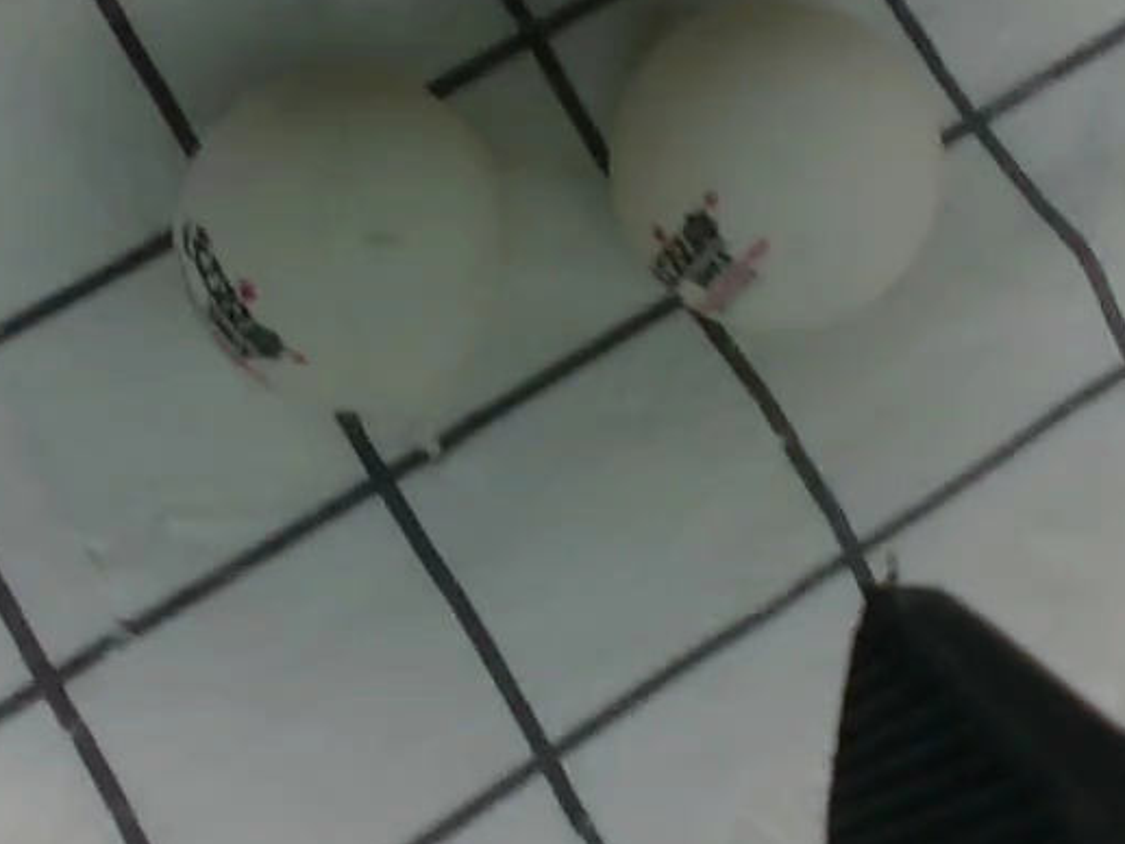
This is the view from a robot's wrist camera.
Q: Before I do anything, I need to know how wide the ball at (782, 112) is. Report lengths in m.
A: 0.039
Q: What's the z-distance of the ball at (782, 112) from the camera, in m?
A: 0.229
